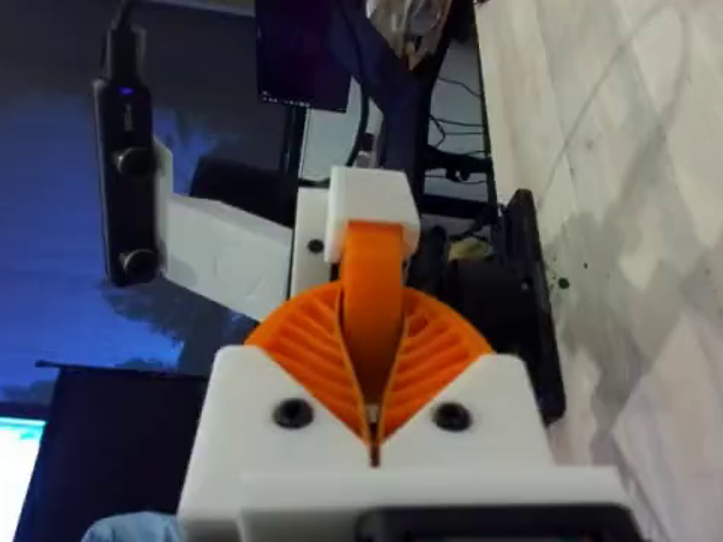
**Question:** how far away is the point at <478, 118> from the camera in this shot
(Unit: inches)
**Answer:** 90.7 in.

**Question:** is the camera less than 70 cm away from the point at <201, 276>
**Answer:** yep

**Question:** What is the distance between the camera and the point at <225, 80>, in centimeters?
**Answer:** 280.3 cm.

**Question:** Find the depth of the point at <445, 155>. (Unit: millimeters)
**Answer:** Approximately 1064 mm.

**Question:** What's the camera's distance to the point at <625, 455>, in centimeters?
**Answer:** That's 31.1 cm.

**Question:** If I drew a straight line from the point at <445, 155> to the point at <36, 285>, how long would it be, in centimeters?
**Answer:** Just about 200.5 cm.

